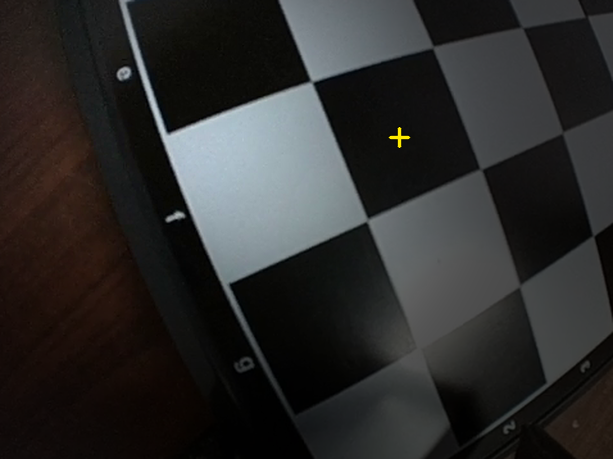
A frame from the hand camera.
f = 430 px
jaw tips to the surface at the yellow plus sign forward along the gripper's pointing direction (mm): 34
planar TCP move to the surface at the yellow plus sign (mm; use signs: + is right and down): (5, -65)
